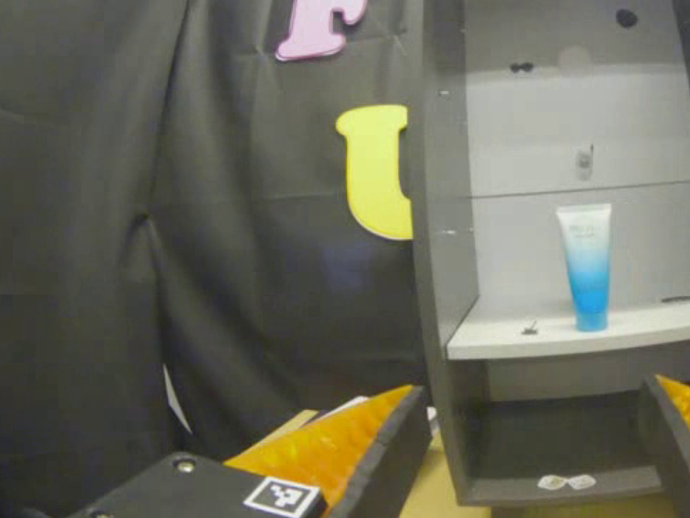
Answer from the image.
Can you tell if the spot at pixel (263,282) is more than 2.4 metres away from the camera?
No
